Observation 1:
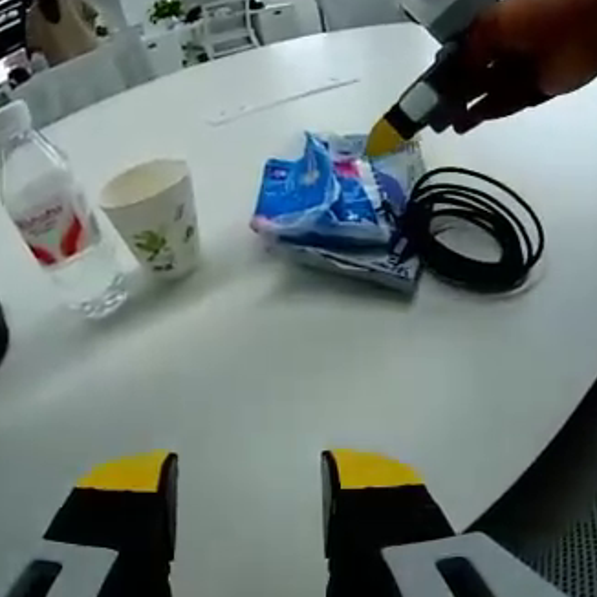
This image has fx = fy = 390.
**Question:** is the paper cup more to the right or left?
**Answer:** Left.

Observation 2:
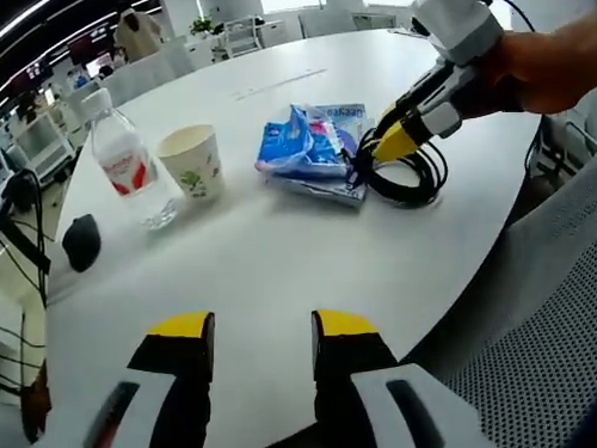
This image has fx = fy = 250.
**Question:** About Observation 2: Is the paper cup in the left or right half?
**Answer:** Left.

